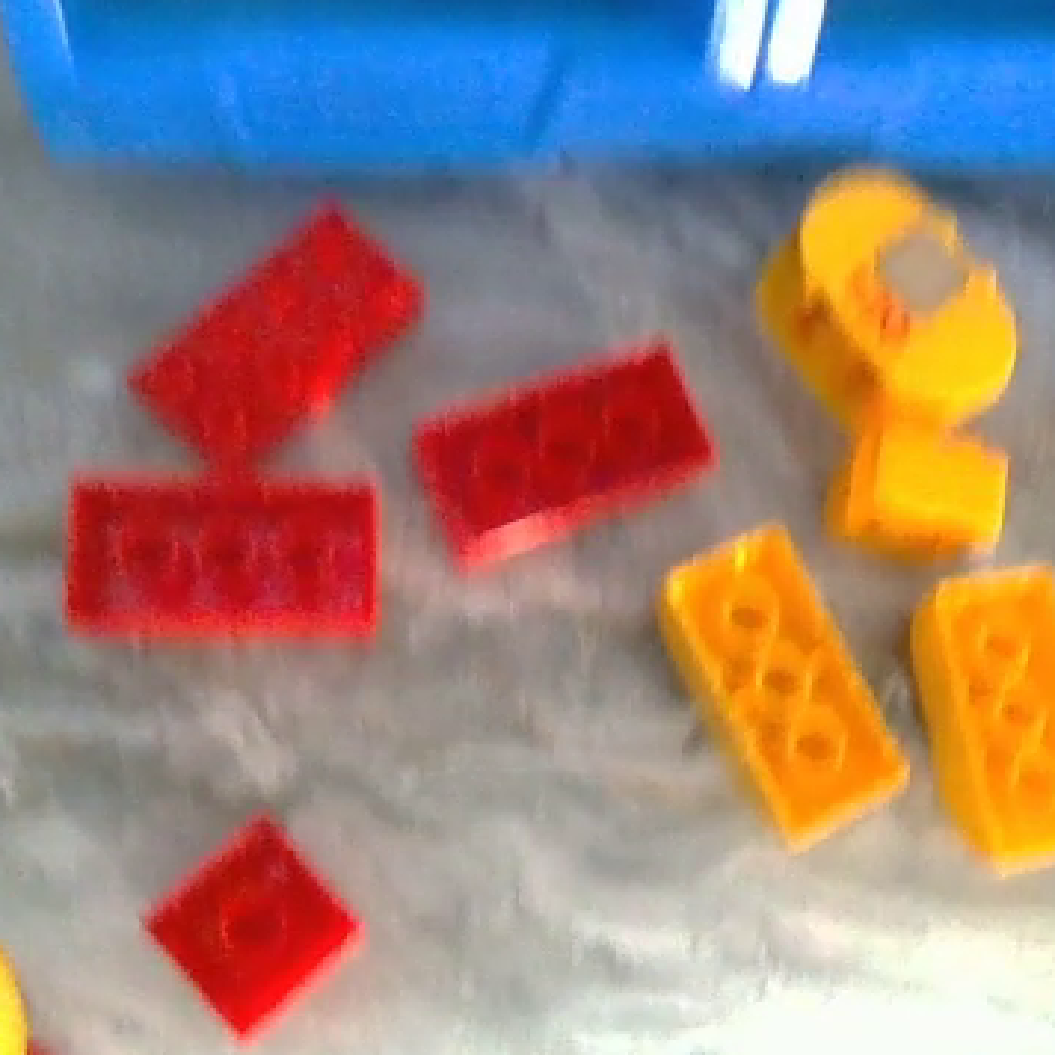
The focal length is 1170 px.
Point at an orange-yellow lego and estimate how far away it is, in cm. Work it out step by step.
Position in the image: (1012, 715)
Edge pixels: (972, 575), (1045, 866)
Apparent span = sqrt((1045 - 972)^2 + (866 - 575)^2) = 300 px
True span ≈ 6.8 cm
Distance = focal length * true span / apparent span = 1170 * 6.8 / 300 = 26.5 cm
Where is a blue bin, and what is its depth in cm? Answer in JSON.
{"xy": [327, 96], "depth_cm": 24.4}
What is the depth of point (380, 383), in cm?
28.2
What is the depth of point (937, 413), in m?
0.275
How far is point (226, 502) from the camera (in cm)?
24.8
